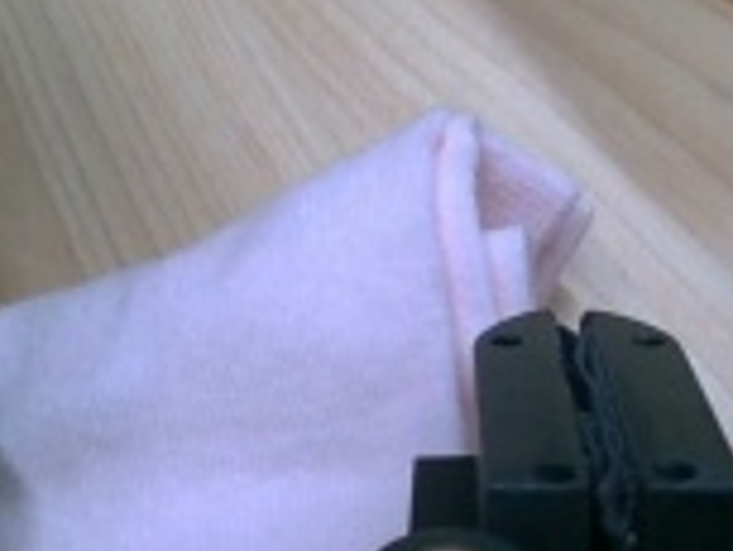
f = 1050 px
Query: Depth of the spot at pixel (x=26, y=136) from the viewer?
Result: 17.4 cm
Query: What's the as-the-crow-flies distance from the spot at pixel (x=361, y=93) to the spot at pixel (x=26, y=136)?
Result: 5.4 cm
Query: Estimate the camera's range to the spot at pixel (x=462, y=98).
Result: 17.6 cm
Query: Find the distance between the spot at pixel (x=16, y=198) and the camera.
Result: 16.7 cm
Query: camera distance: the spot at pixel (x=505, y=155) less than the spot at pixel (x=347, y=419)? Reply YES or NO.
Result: NO
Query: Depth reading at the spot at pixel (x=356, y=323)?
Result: 10.0 cm
